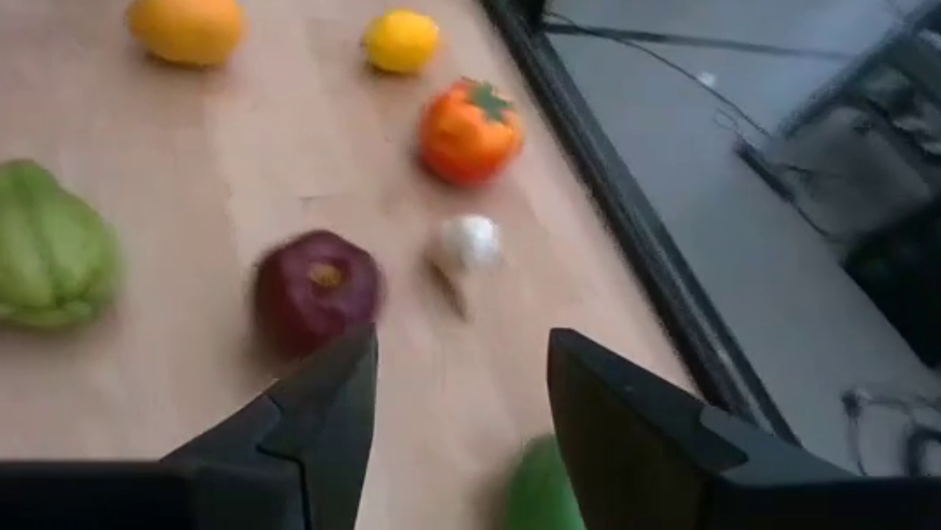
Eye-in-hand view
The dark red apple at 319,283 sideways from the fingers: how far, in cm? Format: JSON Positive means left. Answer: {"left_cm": 5.8}
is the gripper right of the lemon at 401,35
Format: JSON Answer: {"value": true}
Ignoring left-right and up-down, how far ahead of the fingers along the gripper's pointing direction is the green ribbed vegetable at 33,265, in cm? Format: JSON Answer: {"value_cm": 14.4}
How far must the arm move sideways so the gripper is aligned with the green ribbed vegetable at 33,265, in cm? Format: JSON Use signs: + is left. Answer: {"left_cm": 18.8}
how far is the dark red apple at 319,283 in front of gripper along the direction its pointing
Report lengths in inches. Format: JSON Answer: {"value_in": 6.1}
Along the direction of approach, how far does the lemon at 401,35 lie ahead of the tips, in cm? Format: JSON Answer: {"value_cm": 40.2}
